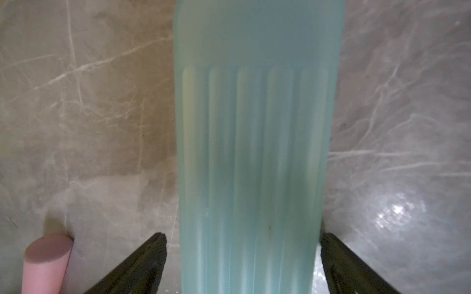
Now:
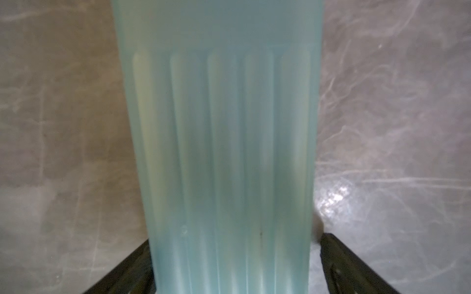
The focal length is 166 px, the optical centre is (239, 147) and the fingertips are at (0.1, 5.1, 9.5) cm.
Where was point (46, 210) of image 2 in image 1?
[141, 194]
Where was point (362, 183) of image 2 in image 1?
[437, 177]
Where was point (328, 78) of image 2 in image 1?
[391, 64]
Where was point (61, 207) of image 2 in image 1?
[151, 192]
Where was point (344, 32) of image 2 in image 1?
[409, 15]
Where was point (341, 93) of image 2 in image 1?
[408, 79]
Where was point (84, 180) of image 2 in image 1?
[167, 170]
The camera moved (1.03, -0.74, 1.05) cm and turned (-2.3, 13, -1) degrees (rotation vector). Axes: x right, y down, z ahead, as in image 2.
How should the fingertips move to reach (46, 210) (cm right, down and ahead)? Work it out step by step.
Same point in image 1: (141, 194)
Lens distortion: small
Corrected for the turn = (141, 194) rotated by (2.3, -13, 1) degrees = (82, 193)
Disparity in x = 82 - 46 = 36 px
Pixels from centre = 82 - 239 = -157 px
Depth = (focal length · move right - pixels from centre · move ahead) / disparity = (166 · 1.03 - (-157) · 1.05) / 36 = (170.98 - (-164.85)) / 36 = 335.83 / 36 = 9.3 cm
Right of the camera ≈ -10.9 cm
Down from the camera ≈ 3.3 cm
Offset = (right, down, depth) - fingertips = (-10.9, 3.3, 9.3) - (0.1, 5.1, 9.5) = (-11.0, -1.8, -0.2) cm
Is that point where the fingertips would close? no
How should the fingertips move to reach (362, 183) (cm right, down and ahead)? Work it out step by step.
Same point in image 1: (437, 177)
Lens distortion: small
Corrected for the turn = (437, 177) rotated by (2.3, -13, 1) degrees = (363, 167)
Disparity in y = 167 - 183 = -16 px
Pixels from centre = 167 - 147 = 20 px
Depth = (focal length · move down - pixels from centre · move ahead) / disparity = (166 · (-0.74) - 20 · 1.05) / (-16) = (-122.84 - 21) / (-16) = -143.84 / (-16) = 9.0 cm
Right of the camera ≈ 6.7 cm
Down from the camera ≈ 1.8 cm
Offset = (right, down, depth) - fingertips = (6.7, 1.8, 9.0) - (0.1, 5.1, 9.5) = (6.6, -3.3, -0.5) cm
Is that point where the fingertips would close? no
